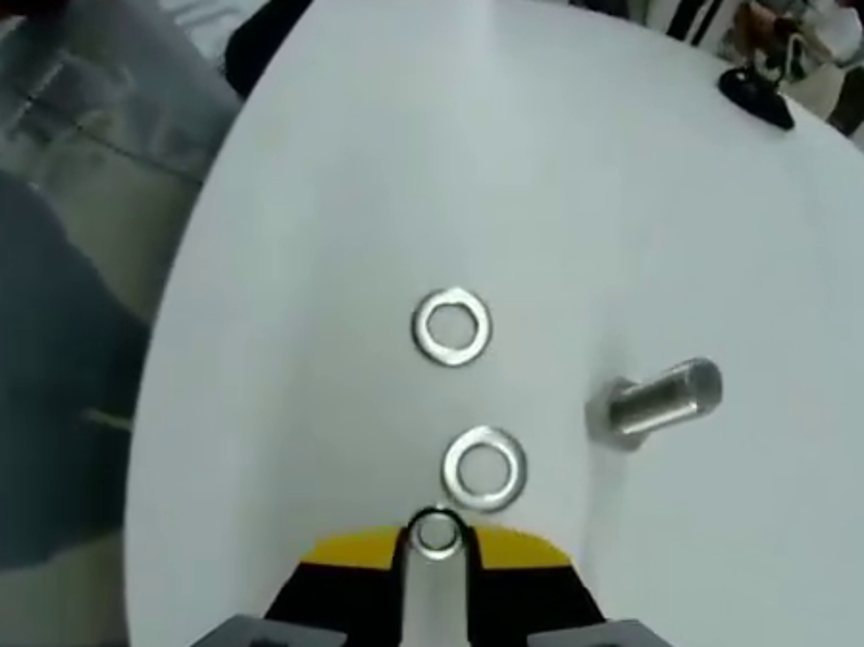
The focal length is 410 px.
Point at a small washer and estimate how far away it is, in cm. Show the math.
Position in the image: (482, 436)
Edge pixels: (484, 426), (484, 511)
Size in pixels = 511 − 426 = 85 px
Physical size ≈ 3.5 cm
Depth = focal length × physical size ÷ size in pixels = 410 × 3.5 ÷ 85 = 16.9 cm
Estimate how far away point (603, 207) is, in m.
0.203
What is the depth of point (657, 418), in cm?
12.5
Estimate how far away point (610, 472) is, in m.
0.160
